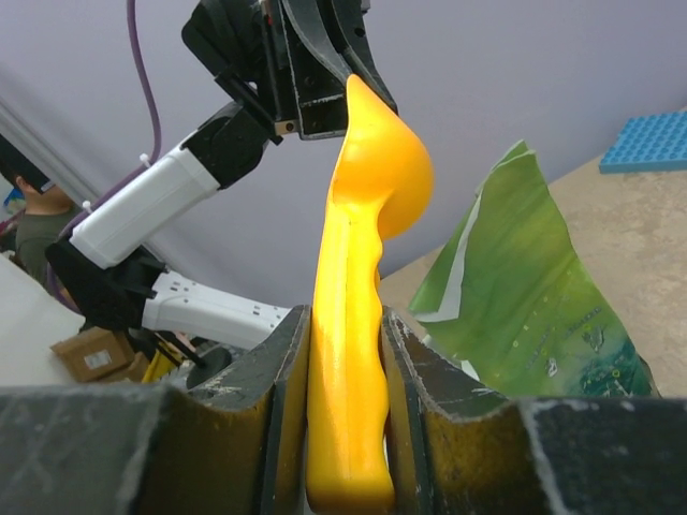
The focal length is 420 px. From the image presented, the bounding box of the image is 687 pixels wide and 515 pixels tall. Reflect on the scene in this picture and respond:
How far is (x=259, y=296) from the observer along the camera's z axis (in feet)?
2.884

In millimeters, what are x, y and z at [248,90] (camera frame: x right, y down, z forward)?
(-91, -152, 368)

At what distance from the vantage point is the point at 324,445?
0.100m

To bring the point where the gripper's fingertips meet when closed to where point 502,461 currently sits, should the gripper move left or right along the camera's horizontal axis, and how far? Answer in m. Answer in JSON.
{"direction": "right", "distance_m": 0.017}

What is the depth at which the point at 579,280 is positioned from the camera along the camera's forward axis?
0.303 m

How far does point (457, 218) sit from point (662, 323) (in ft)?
1.355

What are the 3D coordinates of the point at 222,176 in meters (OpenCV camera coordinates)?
(-0.125, -0.085, 0.408)

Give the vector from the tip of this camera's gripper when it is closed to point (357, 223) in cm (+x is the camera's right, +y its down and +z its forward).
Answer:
(0.4, -3.3, 0.7)

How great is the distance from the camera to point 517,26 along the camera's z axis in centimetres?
65.4

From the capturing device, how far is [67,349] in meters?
2.346

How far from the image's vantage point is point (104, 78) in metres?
0.640

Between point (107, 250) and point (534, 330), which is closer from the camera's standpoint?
point (534, 330)

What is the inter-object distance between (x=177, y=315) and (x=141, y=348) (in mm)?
2378

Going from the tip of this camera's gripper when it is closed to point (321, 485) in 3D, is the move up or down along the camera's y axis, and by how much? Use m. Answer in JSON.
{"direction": "down", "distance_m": 0.032}

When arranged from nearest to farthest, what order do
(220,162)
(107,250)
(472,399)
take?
1. (472,399)
2. (220,162)
3. (107,250)

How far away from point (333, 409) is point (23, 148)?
780mm

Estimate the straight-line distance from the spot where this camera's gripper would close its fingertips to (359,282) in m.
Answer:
0.019

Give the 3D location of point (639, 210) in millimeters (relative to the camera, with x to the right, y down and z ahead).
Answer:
(409, -76, 594)

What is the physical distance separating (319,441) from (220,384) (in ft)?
0.111

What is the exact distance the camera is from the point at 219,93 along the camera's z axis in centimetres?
66.8

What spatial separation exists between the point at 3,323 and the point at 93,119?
2.177m

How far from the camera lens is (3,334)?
7.166ft

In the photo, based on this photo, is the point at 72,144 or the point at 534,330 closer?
the point at 534,330

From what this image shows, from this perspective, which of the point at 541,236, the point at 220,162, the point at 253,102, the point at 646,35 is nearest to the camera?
the point at 541,236

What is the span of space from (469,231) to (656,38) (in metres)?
0.706

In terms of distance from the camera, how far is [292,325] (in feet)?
0.397

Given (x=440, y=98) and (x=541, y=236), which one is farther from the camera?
(x=440, y=98)
